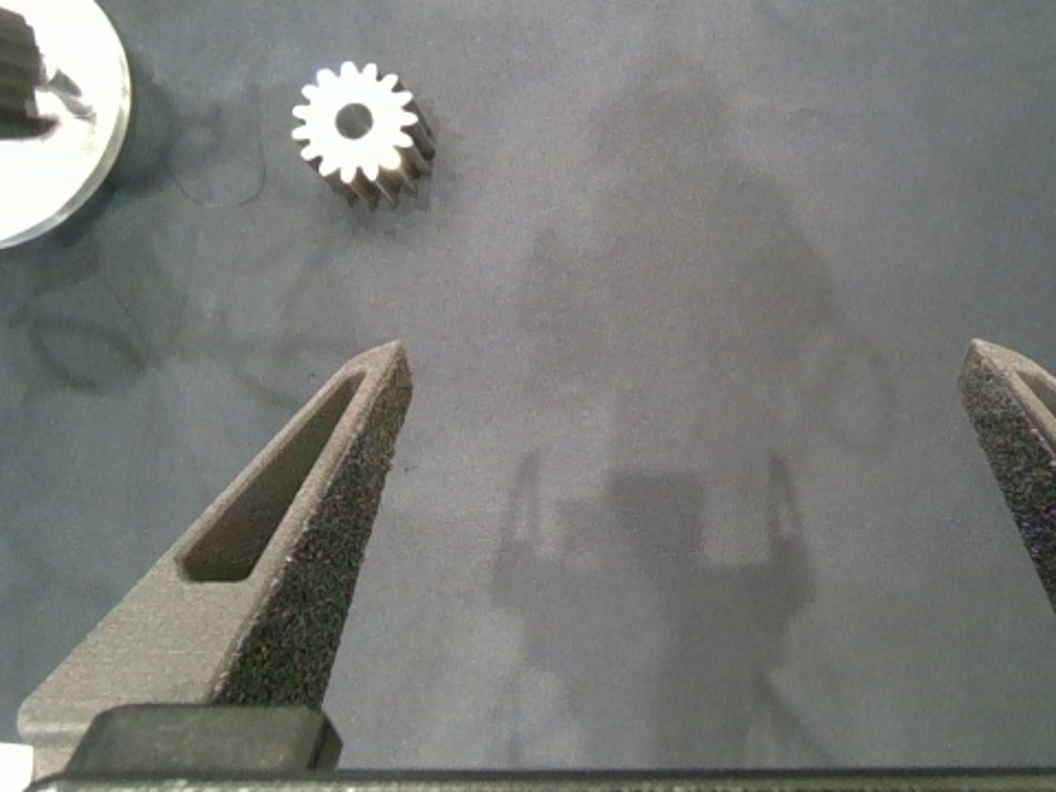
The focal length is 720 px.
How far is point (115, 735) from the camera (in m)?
0.062
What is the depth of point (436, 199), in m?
0.312
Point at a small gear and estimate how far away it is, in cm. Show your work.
Pixel: (361, 133)
Endpoints: (323, 175), (407, 91)
Apparent size = √((407 - 323)² + (175 - 91)²) = 119 px
Physical size ≈ 4.7 cm
Distance from the camera = focal length · physical size / apparent size = 720 · 4.7 / 119 = 28.4 cm
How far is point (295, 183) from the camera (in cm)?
31.2
